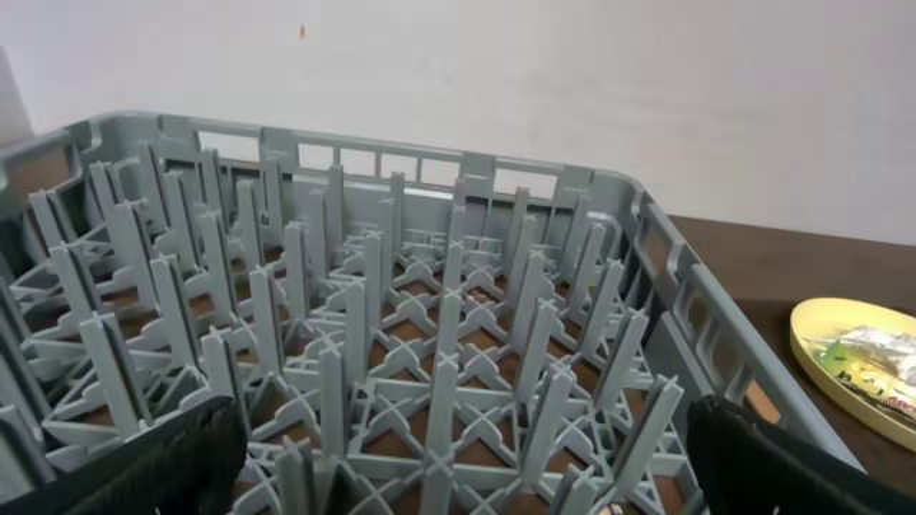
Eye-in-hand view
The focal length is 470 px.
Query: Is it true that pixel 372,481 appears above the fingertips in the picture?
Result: No.
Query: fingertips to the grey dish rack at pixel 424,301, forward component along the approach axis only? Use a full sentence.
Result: For the fingertips to be even with the grey dish rack at pixel 424,301, the arm must advance 0.25 m.
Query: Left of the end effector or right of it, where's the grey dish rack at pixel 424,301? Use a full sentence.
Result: In this image, the grey dish rack at pixel 424,301 sits on the gripper's left.
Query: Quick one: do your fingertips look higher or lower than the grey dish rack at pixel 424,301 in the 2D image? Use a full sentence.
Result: In the 2D image, the fingertips appear lower than the grey dish rack at pixel 424,301.
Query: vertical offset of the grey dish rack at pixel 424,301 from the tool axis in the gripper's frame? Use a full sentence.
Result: For the arm to point straight at the grey dish rack at pixel 424,301, its up/down shift in the tool frame is 0.12 m down.
